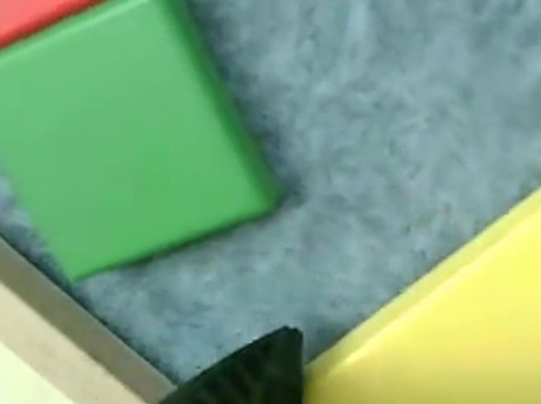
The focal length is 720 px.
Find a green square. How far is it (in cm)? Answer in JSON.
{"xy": [109, 122], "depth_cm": 10.3}
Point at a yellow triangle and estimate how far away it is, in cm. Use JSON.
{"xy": [448, 390], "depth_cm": 11.7}
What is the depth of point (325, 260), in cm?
12.0
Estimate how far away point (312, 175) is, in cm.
11.5
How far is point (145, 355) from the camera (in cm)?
13.0
